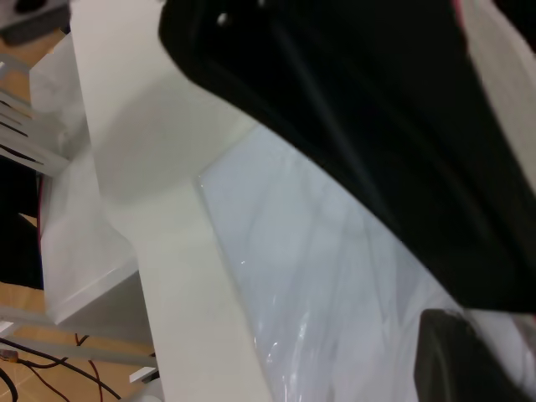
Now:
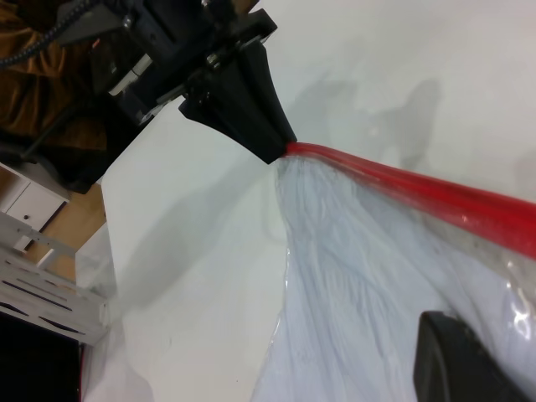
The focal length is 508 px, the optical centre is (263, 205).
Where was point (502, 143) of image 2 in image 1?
out of view
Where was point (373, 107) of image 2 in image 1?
out of view
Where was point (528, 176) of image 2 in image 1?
out of view
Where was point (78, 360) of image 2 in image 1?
[36, 190]
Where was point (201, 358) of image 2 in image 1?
[199, 229]
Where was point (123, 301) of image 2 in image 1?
[97, 144]
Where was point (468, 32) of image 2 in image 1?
out of view
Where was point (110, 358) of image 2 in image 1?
[72, 193]
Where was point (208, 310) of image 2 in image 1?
[211, 172]
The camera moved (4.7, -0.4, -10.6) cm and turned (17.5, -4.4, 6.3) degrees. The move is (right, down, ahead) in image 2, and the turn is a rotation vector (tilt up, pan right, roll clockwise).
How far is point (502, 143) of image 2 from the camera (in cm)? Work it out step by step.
In image 1: out of view, so can't triangulate
Estimated depth ≈ 36.8 cm
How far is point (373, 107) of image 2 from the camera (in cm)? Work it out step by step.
In image 1: out of view, so can't triangulate
Estimated depth ≈ 47.9 cm
